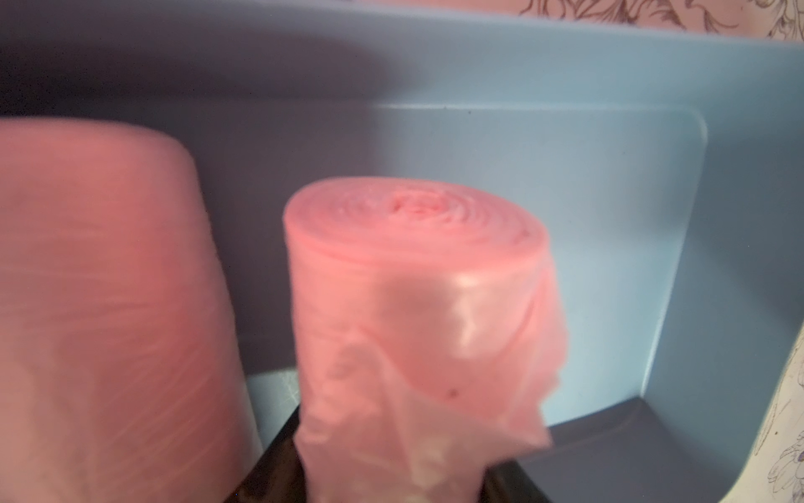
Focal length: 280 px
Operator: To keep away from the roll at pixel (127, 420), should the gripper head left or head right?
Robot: Right
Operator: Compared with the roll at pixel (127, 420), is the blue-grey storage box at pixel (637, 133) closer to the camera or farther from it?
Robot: Farther
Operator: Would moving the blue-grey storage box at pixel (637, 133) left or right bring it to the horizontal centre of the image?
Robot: Left
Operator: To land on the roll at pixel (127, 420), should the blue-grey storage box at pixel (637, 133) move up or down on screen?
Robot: Down
